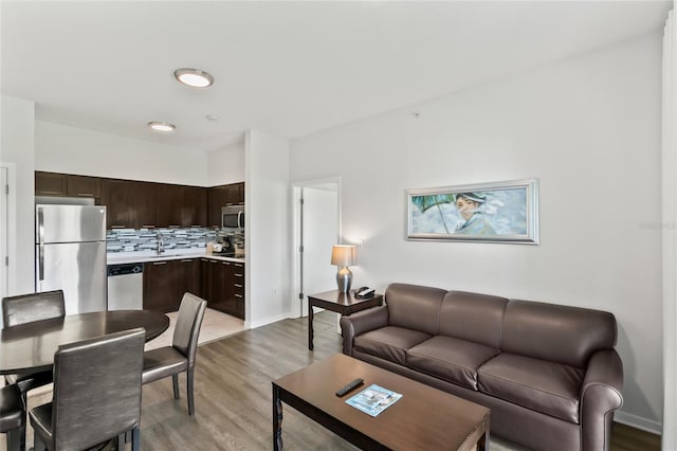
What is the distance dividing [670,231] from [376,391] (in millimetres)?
2008

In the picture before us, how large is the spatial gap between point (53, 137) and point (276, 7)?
14.0 ft

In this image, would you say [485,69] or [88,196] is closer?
[485,69]

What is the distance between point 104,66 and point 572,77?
395 cm

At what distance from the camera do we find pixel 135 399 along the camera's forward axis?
5.81 feet

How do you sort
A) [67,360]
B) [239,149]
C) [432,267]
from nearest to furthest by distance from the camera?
1. [67,360]
2. [432,267]
3. [239,149]

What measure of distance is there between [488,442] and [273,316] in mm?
3672

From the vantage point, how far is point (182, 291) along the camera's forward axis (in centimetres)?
542

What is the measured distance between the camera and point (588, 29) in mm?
2291

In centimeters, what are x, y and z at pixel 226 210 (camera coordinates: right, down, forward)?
(-197, -27, 568)

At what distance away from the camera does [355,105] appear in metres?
3.72

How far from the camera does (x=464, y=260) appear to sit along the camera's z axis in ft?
10.6

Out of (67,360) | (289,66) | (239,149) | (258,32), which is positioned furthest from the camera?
(239,149)

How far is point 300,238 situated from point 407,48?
10.7 ft

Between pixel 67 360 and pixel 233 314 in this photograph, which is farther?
pixel 233 314

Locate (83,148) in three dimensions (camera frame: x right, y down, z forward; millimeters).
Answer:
(-3722, -1117, 4688)

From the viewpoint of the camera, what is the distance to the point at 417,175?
144 inches

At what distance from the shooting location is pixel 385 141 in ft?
13.0

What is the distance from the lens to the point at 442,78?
3039mm

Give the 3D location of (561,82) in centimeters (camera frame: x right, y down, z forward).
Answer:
(187, -120, 270)

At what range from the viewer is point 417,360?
2.58 metres

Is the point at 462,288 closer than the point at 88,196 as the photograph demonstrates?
Yes

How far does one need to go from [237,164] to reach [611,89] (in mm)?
4959
